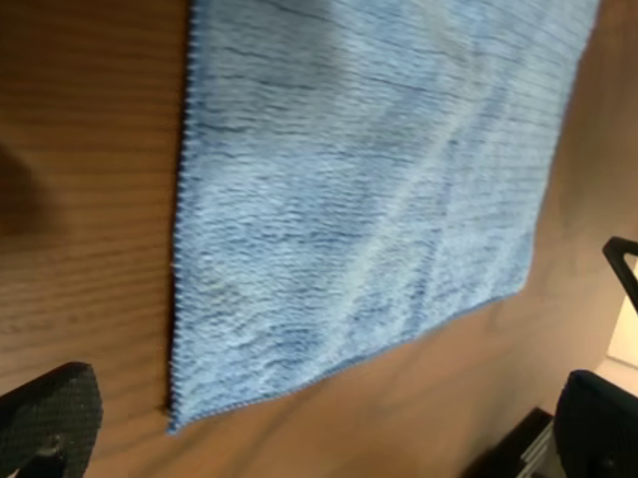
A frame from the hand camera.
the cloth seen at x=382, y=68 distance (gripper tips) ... 5.1 inches.
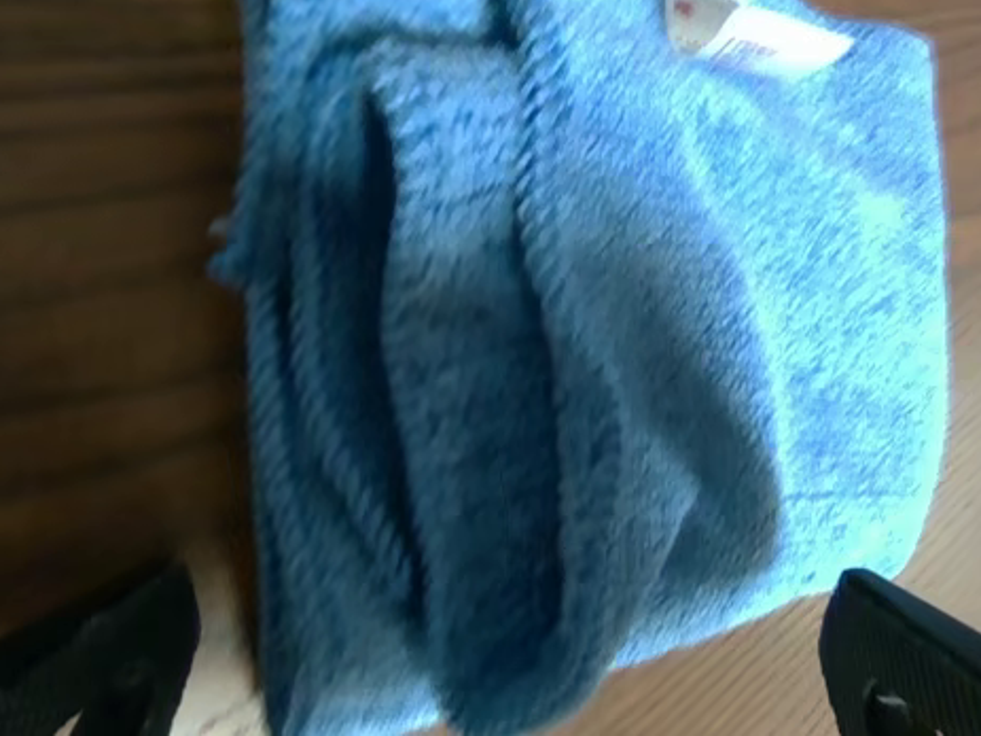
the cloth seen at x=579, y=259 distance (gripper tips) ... 1.9 inches.
